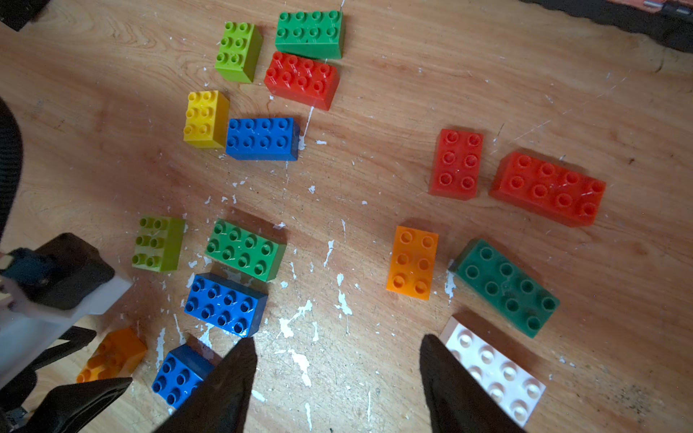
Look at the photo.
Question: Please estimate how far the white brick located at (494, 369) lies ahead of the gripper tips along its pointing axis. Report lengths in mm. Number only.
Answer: 43

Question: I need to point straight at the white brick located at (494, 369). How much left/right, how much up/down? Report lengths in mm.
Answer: right by 106 and down by 78

